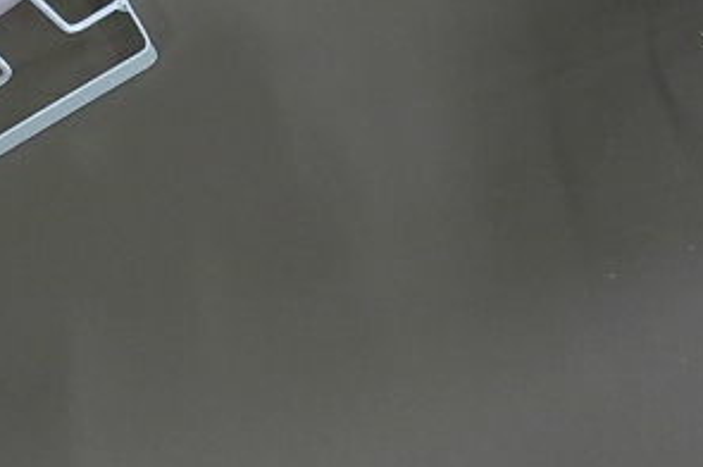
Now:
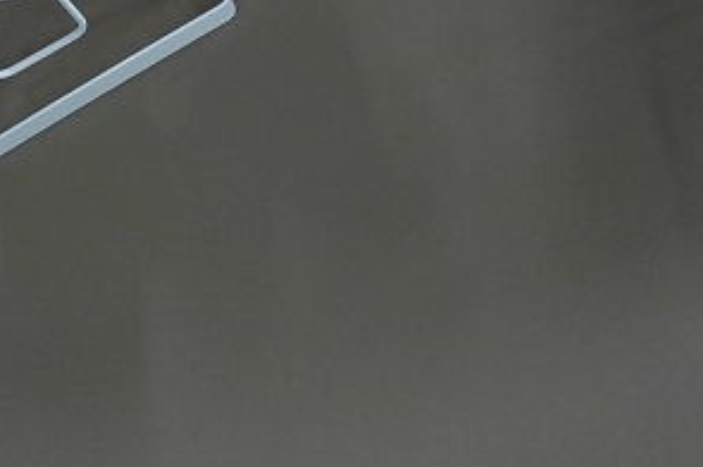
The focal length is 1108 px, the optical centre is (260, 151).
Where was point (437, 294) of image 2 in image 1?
[350, 329]
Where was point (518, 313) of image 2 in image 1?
[427, 347]
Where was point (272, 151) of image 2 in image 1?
[193, 192]
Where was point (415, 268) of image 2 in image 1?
[330, 304]
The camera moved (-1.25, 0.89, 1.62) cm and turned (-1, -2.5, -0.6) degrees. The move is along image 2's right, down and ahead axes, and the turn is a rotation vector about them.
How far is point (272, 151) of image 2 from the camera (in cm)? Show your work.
In image 1: (193, 192)
Lens distortion: small
Without the rotation = (193, 192) rotated by (1, 2.5, 0.6) degrees = (241, 172)
Shift in x = 241 - 272 = -31 px
Pixels from centre = 241 - 260 = -19 px
Depth = (focal length * move right - pixels from centre * move ahead) / shift = (1108 * (-1.25) - (-19) * 1.62) / (-31) = (-1385 - (-30.78)) / (-31) = -1354.22 / (-31) = 43.7 cm
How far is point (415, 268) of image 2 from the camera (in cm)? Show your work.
In image 1: (330, 304)
Lens distortion: small
Without the rotation = (330, 304) rotated by (1, 2.5, 0.6) degrees = (377, 286)
Shift in x = 377 - 415 = -38 px
Pixels from centre = 377 - 260 = 117 px
Depth = (focal length * move right - pixels from centre * move ahead) / shift = (1108 * (-1.25) - 117 * 1.62) / (-38) = (-1385 - 189.54) / (-38) = -1574.54 / (-38) = 41.4 cm
